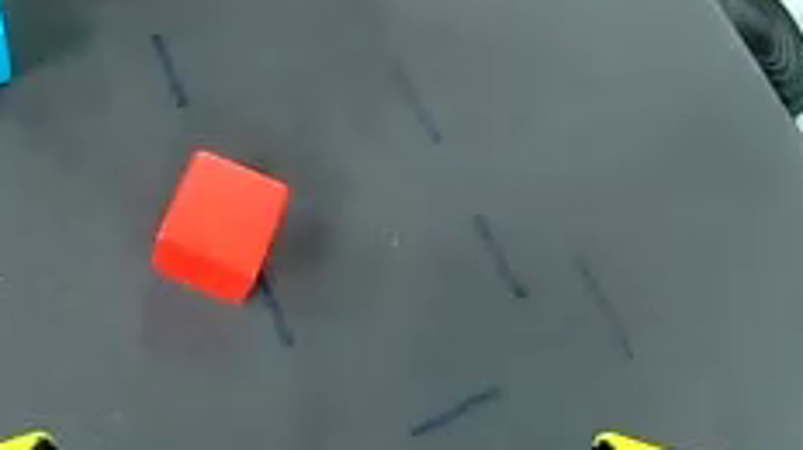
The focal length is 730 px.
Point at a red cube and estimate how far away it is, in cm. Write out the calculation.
Pixel: (216, 233)
Edge pixels: (171, 208), (268, 247)
Apparent size = √((268 − 171)² + (247 − 208)²) = 105 px
Real size ≈ 2.9 cm
Distance = focal length × real size / apparent size = 730 × 2.9 / 105 = 20.2 cm
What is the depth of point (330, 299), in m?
0.234
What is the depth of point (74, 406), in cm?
19.7
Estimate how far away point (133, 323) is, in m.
0.213
